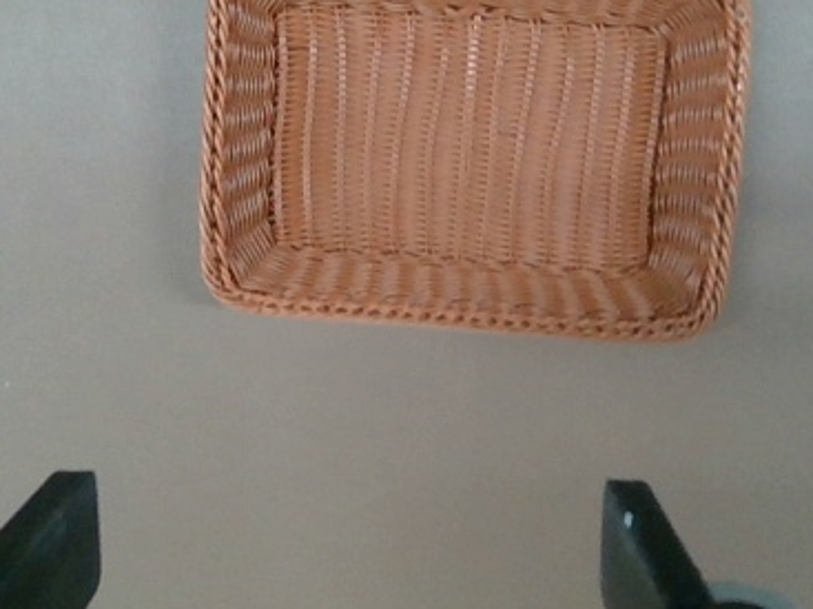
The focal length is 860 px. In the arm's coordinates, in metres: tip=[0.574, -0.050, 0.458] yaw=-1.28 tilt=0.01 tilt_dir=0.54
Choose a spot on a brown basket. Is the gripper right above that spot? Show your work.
Brown basket: at (477, 320)
Where the gripper would land: (394, 241)
Gap right in the image ≈ 0.055 m
Gap up in the image ≈ -0.047 m
Image right, in the arm's axes = (cos(yaw), sin(yaw)) = (cos(-1.28), sin(-1.28)) = (0.287, -0.958)
Image up, in the arm's axes = (-sin(yaw), cos(yaw)) = (0.958, 0.287)
Move = gap right × image right + gap up × image up = 0.055 × (0.287, -0.958) + (-0.047) × (0.958, 0.287) = (-0.029, -0.066) m
New position = tip + move = (0.574, -0.050) + (-0.029, -0.066) = (0.545, -0.116) m
Length of the move = √((-0.029)² + (-0.066)²) = 0.072 m
Lined up (within 0.02 m)? 0.072 ≥ 0.02, so no
